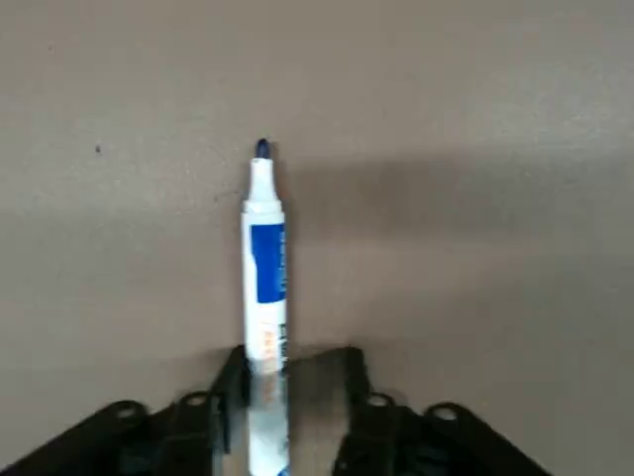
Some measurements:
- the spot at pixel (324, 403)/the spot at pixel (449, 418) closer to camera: the spot at pixel (449, 418)
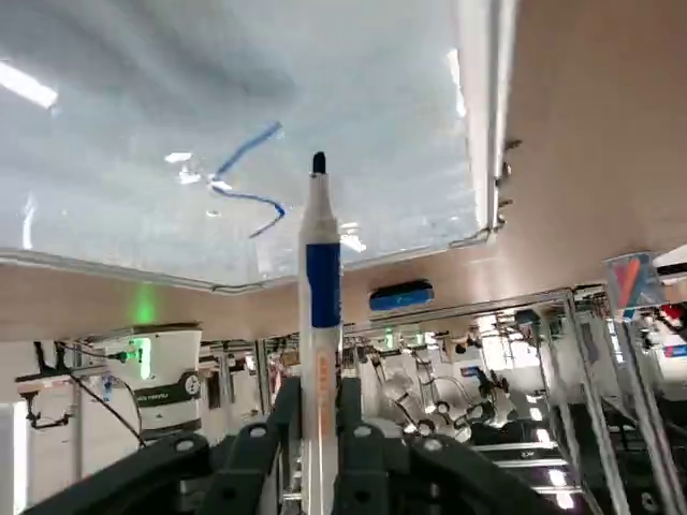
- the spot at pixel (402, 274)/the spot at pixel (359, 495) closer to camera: the spot at pixel (359, 495)
